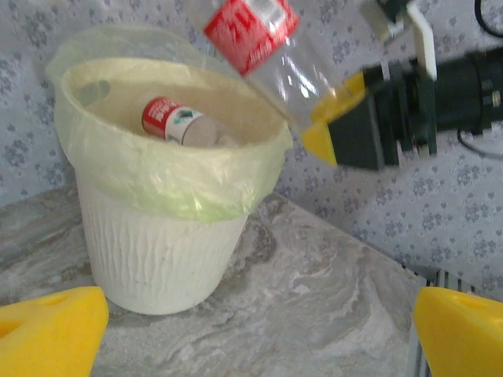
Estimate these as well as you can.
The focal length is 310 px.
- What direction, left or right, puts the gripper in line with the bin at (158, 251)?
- left
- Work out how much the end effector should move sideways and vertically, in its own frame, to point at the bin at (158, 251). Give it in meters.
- left 0.115 meters / down 0.146 meters
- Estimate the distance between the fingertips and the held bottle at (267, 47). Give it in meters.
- 0.191 meters
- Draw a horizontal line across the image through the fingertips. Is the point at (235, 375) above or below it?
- below
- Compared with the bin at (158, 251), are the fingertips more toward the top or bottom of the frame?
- bottom
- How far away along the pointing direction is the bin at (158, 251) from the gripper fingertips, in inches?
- 8.6 inches
